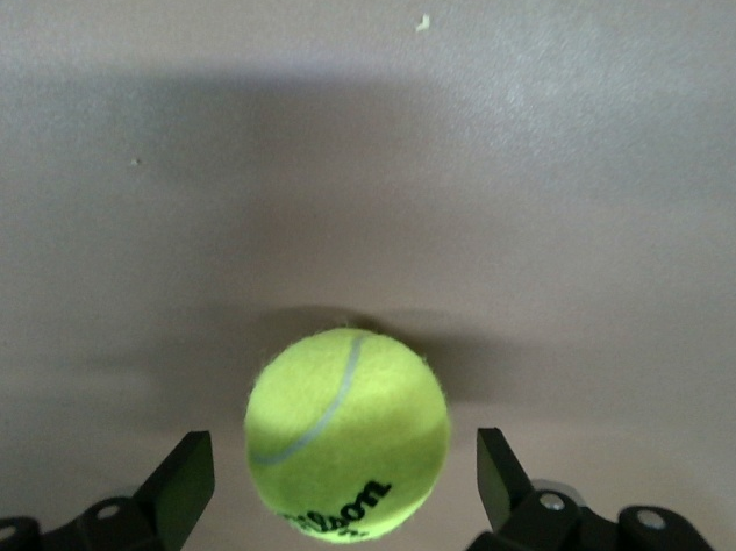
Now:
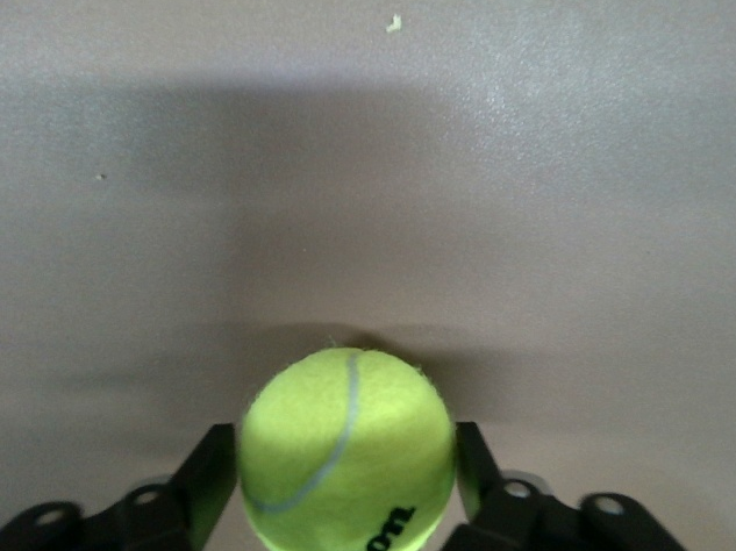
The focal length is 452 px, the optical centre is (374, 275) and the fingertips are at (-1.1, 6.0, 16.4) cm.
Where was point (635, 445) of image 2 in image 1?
[634, 428]
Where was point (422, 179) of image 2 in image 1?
[443, 171]
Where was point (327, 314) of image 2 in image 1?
[337, 297]
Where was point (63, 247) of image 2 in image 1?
[97, 228]
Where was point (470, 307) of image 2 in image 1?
[482, 294]
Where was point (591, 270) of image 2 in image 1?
[598, 261]
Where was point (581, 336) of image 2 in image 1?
[587, 324]
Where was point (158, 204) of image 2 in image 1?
[190, 189]
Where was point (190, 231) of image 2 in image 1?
[220, 216]
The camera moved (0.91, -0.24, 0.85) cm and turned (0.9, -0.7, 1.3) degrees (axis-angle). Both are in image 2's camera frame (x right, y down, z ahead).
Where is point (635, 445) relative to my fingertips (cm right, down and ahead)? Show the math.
Match in image 1: (634, 428)
Lens distortion: small
Without the rotation = (634, 428) rotated by (-0.9, 0.7, -1.3) degrees = (646, 431)
Parallax in y = 431 - 445 = -14 px
Pixels from centre = 431 - 275 = 156 px
Depth = (focal length * move down - pixels from centre * move ahead) / parallax = (452 * (-0.24) - 156 * 0.85) / (-14) = (-108.48 - 132.6) / (-14) = -241.08 / (-14) = 17.2 cm
Right of the camera ~ 10.1 cm
Down from the camera ~ 6.6 cm
From the fingertips = (right, down, depth) - fingertips = (10.1, 6.6, 17.2) - (-1.1, 6.0, 16.4) = (11.2, 0.6, 0.8) cm
Between the fingers? no
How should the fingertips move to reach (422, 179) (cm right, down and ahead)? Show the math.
Match in image 1: (443, 171)
Lens distortion: small
Without the rotation = (443, 171) rotated by (-0.9, 0.7, -1.3) degrees = (446, 177)
Parallax in x = 446 - 422 = 24 px
Pixels from centre = 446 - 374 = 72 px
Depth = (focal length * move right - pixels from centre * move ahead) / parallax = (452 * 0.91 - 72 * 0.85) / 24 = (411.32 - 61.2) / 24 = 350.12 / 24 = 14.6 cm
Right of the camera = (x - centre x) * depth / focal length = (422 - 374) * 14.6 / 452 = 1.6 cm
Down from the camera = (y - centre y) * depth / focal length = (179 - 275) * 14.6 / 452 = -3.1 cm
From the fingertips = (right, down, depth) - fingertips = (1.6, -3.1, 14.6) - (-1.1, 6.0, 16.4) = (2.7, -9.1, -1.8) cm
Between the fingers? no
